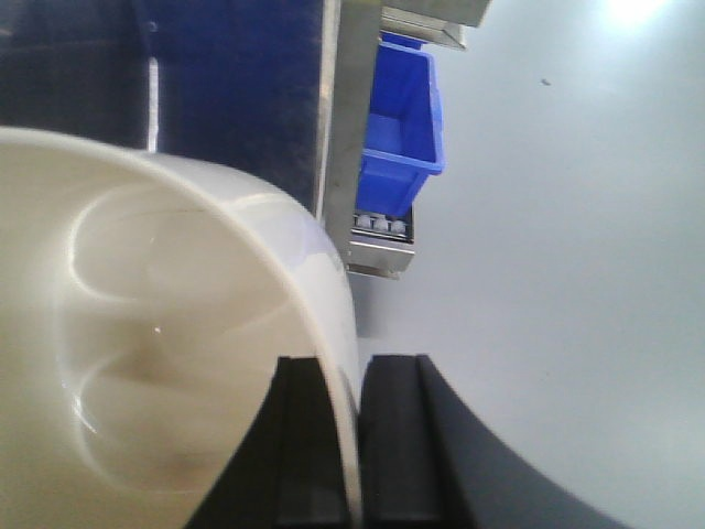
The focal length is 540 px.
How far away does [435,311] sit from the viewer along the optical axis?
124.8cm

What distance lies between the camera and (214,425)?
0.166 m

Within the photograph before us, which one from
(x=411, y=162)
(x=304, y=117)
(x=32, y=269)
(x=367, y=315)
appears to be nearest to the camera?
(x=32, y=269)

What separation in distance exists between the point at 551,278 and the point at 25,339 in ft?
4.521

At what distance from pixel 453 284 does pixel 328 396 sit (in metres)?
1.244

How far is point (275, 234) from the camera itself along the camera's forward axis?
0.104 metres

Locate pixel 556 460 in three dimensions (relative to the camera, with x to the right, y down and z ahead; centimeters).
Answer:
(40.1, 41.9, 107.9)

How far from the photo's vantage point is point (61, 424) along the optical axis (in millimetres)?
160

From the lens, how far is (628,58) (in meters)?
2.213

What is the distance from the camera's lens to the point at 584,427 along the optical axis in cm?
113.9

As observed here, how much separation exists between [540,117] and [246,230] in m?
1.994

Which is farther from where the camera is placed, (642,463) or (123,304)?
(642,463)

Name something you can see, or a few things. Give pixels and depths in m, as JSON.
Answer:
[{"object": "floor", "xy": [574, 274], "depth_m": 1.419}, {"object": "white bin", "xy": [165, 365], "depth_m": 0.171}]

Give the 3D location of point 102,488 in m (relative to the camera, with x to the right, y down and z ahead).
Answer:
(-0.071, 0.069, 0.157)

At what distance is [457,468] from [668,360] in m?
1.450

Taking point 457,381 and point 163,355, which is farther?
point 457,381

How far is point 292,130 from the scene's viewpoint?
0.381 m

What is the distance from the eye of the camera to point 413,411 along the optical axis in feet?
0.305
